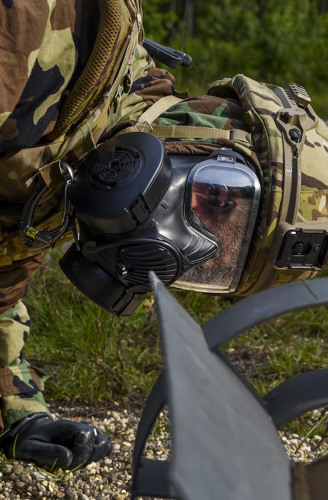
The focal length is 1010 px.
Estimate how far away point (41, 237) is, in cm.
120.6
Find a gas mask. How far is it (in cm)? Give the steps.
Location: (157, 220)
Endpoints: (59, 261), (259, 197)
Span in pixels = sqrt((259 - 59)^2 + (261 - 197)^2) = 210 px
Physical span: about 25.0 cm
Distance = focal length * physical span / span in pixels = 1010 * 25.0 / 210 = 120.2 cm
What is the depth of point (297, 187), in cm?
121.1
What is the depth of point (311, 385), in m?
0.903
